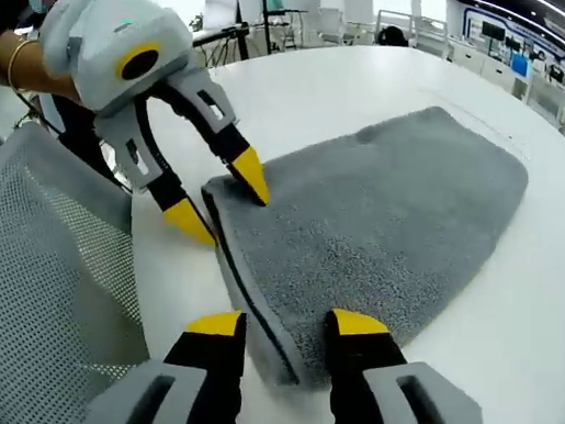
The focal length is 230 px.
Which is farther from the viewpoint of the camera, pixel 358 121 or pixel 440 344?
pixel 358 121

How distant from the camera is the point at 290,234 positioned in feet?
0.525

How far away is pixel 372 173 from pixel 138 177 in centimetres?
18.8

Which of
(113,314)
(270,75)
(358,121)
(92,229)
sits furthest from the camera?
(270,75)

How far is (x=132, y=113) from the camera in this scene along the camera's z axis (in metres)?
0.121

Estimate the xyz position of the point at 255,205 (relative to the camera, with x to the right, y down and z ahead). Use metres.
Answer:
(-0.021, -0.005, 0.182)

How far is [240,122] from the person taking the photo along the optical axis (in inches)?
12.26

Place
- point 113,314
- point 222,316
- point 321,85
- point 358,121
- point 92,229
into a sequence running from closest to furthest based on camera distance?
point 222,316 < point 113,314 < point 92,229 < point 358,121 < point 321,85

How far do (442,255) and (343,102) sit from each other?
28.3 cm

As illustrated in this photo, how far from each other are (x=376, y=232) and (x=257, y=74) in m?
0.485

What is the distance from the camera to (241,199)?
188mm

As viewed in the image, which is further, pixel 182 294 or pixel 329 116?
pixel 329 116

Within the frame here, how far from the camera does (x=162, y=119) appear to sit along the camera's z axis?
0.366 m

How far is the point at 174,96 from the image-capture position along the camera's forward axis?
0.441ft

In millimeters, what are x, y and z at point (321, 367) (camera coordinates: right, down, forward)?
(21, 82, 102)

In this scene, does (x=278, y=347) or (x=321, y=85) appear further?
(x=321, y=85)

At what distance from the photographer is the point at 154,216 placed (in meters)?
0.206

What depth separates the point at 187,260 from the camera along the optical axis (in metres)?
0.172

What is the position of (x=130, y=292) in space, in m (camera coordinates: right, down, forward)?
(-0.131, 0.070, 0.160)

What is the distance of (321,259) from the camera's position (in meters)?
0.145

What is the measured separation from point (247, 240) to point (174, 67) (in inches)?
5.05

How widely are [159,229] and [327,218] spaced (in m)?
0.151

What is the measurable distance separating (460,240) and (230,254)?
0.578 feet
